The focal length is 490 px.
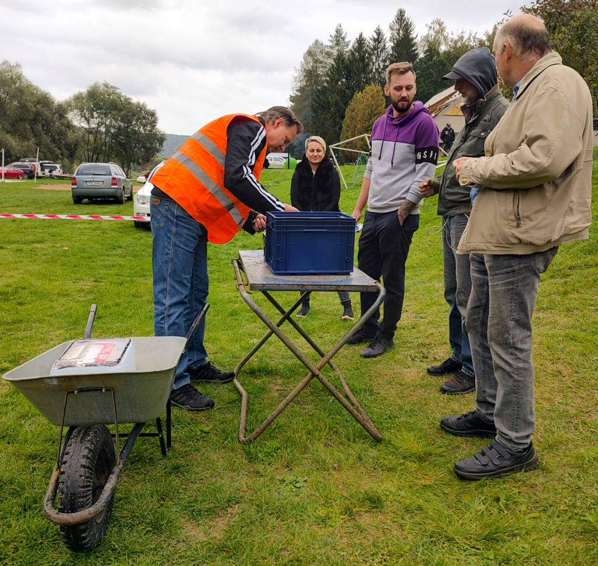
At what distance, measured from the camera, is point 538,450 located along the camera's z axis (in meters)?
2.79

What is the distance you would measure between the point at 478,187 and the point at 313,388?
1.97m

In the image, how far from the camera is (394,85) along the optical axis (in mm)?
4086

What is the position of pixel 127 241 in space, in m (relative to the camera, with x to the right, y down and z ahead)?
(-3.68, -0.88, 10.58)

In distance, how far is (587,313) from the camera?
15.8 feet

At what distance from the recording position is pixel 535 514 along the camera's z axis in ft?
7.46

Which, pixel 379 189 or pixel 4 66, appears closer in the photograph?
pixel 379 189

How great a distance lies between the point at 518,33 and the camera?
237 centimetres

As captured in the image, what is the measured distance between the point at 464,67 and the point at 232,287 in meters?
4.78

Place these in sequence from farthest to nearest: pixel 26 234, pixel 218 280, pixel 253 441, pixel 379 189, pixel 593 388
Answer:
pixel 26 234, pixel 218 280, pixel 379 189, pixel 593 388, pixel 253 441

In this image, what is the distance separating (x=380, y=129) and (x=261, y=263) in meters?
1.98

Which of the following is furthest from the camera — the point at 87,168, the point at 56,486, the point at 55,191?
the point at 55,191

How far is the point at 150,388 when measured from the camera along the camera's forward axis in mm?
2088

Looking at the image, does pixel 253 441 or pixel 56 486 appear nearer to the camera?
pixel 56 486

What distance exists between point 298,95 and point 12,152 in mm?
34524

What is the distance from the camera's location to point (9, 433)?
9.66 ft

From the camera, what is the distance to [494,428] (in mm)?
2945

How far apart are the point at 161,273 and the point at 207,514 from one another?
1.58 meters

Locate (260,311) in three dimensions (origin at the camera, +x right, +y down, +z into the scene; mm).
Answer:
(-207, 153, 2658)

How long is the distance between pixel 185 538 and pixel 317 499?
654mm

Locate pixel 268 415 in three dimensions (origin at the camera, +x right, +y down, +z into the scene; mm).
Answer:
(-201, 872, 3230)

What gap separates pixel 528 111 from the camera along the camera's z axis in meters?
2.24

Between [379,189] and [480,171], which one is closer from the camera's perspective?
[480,171]
